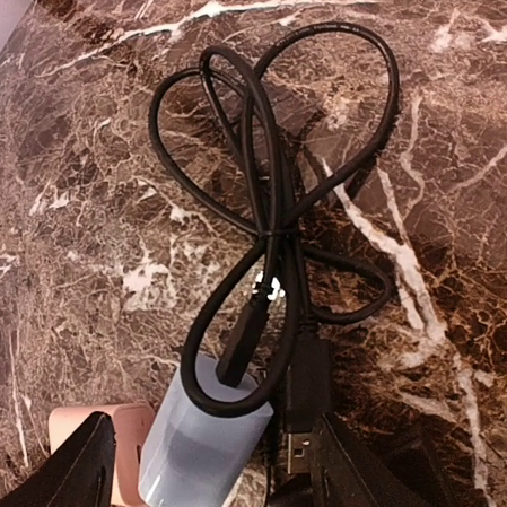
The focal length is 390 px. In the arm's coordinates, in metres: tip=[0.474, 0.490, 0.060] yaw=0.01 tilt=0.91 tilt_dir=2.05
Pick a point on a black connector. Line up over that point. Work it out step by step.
Black connector: pixel (309, 385)
Spot straight below the gripper: (218, 432)
Offset right in the image: about 0.021 m
Offset up in the image: about 0.012 m
Image right, in the arm's axes = (cos(yaw), sin(yaw)) = (cos(0.01), sin(0.01)) = (1.000, 0.010)
Image up, in the arm's axes = (-sin(yaw), cos(yaw)) = (-0.010, 1.000)
Move = offset right * image right + offset up * image up = 0.021 * (1.000, 0.010) + 0.012 * (-0.010, 1.000) = (0.021, 0.012) m
New position = tip + move = (0.474, 0.490) + (0.021, 0.012) = (0.495, 0.502) m
Distance to move = sqrt(0.021^2 + 0.012^2) = 0.024 m
Lined up before moving (within 0.02 m)? 0.024 >= 0.02, so no
